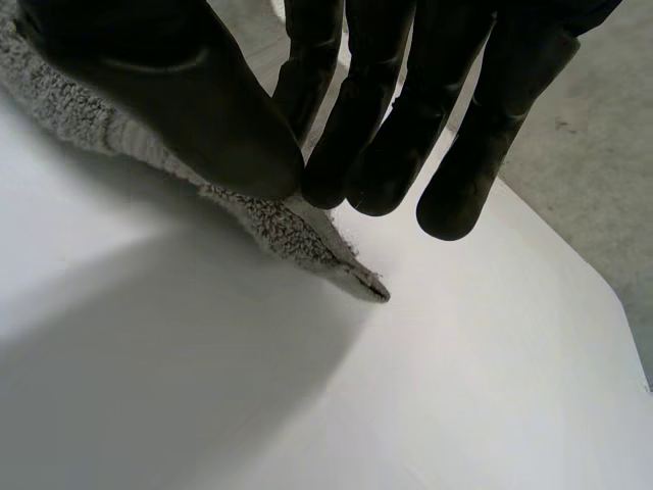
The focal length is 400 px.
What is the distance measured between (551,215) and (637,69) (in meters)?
0.211

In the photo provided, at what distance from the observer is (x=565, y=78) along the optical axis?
538 millimetres

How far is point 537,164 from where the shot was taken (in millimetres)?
591

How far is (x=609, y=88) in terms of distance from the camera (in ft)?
1.709

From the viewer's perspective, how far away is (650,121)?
1.685 feet

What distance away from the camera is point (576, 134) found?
1.820 ft

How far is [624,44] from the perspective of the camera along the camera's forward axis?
0.499 metres

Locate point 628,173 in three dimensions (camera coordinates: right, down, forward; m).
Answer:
(0.416, -0.094, 0.543)

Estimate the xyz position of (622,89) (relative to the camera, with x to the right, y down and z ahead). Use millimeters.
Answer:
(388, -197, 515)

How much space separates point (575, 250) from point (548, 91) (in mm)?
239

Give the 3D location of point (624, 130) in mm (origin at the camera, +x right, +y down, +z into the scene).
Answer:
(401, -148, 529)

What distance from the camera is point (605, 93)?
52.5cm

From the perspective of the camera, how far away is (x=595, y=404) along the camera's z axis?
313 millimetres

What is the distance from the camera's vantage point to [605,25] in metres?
0.502
